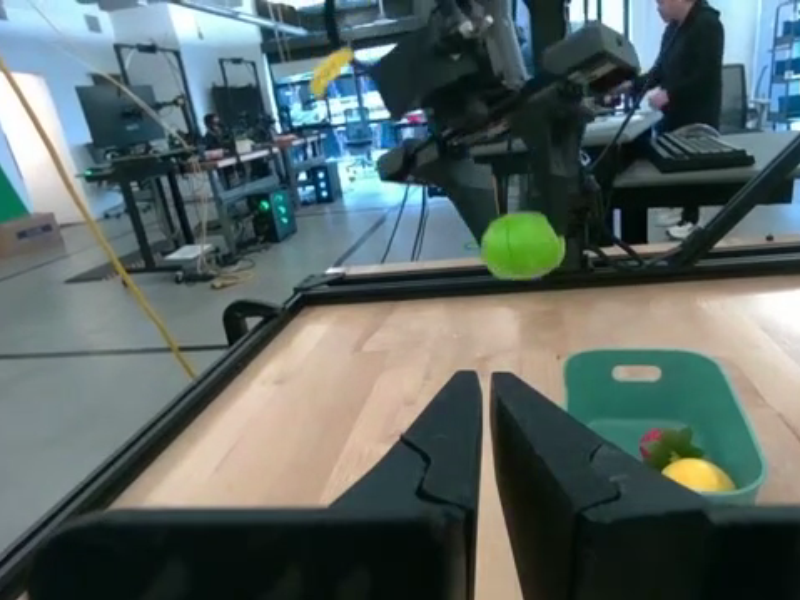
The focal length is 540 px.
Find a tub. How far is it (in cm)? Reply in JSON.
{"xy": [660, 403], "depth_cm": 39.4}
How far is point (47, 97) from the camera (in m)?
4.327
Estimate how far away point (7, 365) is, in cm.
278.5
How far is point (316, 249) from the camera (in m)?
3.866
